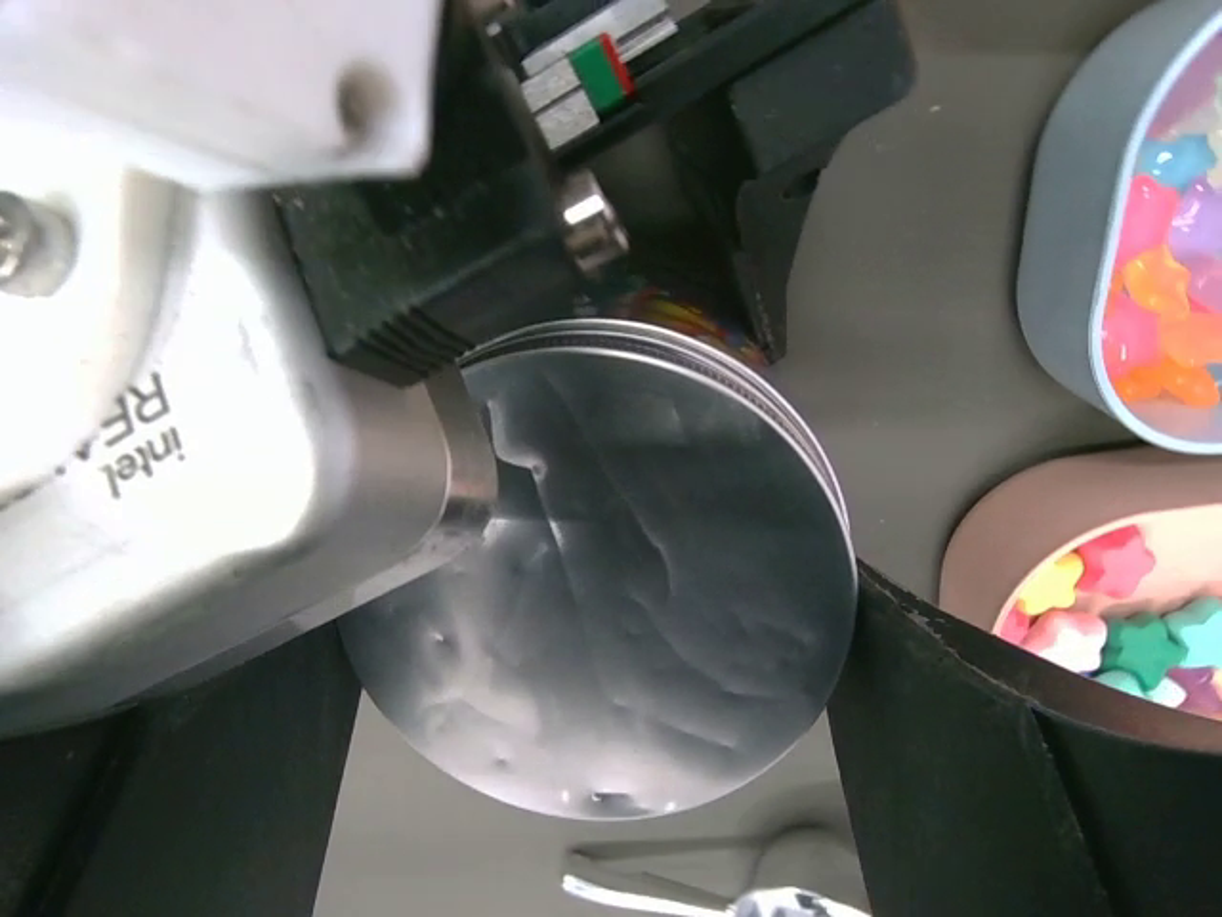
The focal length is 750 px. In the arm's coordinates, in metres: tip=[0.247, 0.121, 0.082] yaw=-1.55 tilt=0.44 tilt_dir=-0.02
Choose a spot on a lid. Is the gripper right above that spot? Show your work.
Lid: pixel (638, 639)
Spot straight below the gripper: (592, 566)
Offset right in the picture ≈ 0.006 m
Offset up in the picture ≈ 0.016 m (measured parallel to the ground, though from here the point appears below the landing spot)
Picture right, in the arm's axes = (cos(yaw), sin(yaw)) = (cos(-1.55), sin(-1.55)) = (0.021, -1.000)
Picture up, in the arm's axes = (-sin(yaw), cos(yaw)) = (1.000, 0.021)
Move = offset right * picture right + offset up * picture up = 0.006 * (0.021, -1.000) + 0.016 * (1.000, 0.021) = (0.016, -0.006) m
Target = tip + move = (0.247, 0.121) + (0.016, -0.006) = (0.263, 0.115) m
Distance to move = sqrt(0.016^2 + (-0.006)^2) = 0.017 m
Lined up (within 0.02 m)? 0.017 < 0.02, so yes
